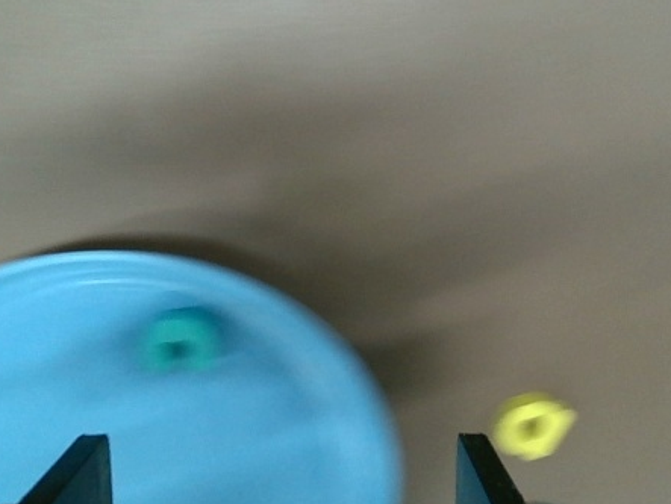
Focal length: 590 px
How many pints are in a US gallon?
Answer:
There are 8 US pints in a US gallon.
What's the camera depth reading for the blue plate at (17,385)? Answer in cm. Just the number.
Answer:
20.9
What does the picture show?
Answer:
A slightly blurry view past two dark gripper fingers shows a round blue plate holding a small teal ring-like piece, with a small yellow piece with a hole on the grey-brown surface beside it.
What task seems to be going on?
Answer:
The gripper seems to be moving small ring-like pieces onto or off a plate.
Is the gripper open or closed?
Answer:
The gripper is open, with its two fingers apart.
